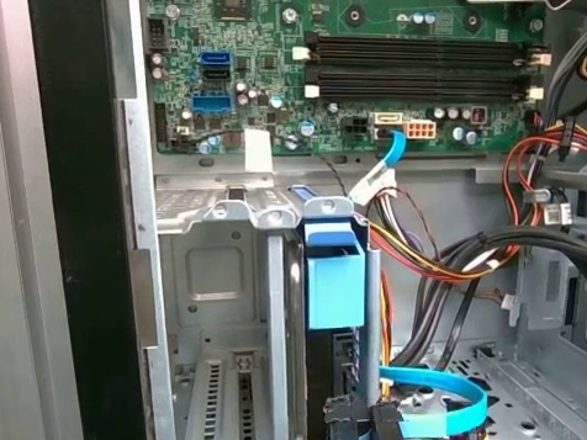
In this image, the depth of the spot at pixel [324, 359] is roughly 18.4cm.
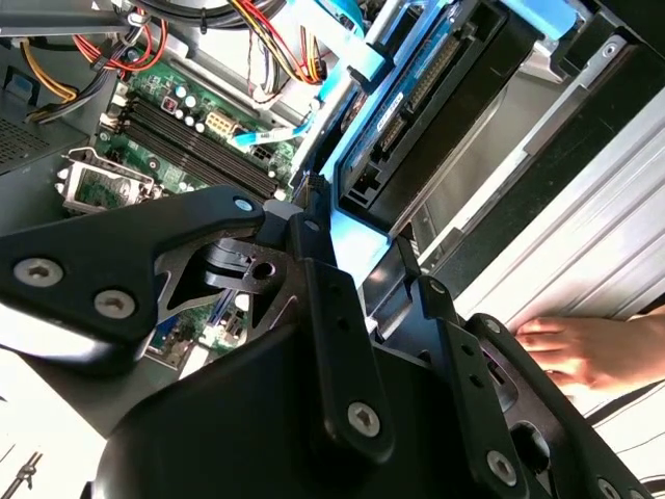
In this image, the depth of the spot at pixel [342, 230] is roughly 14.9cm.
